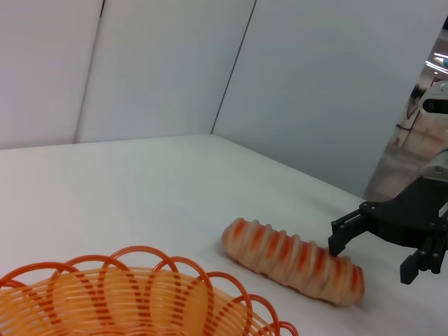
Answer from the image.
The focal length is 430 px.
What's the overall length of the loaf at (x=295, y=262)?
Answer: ~5.9 inches.
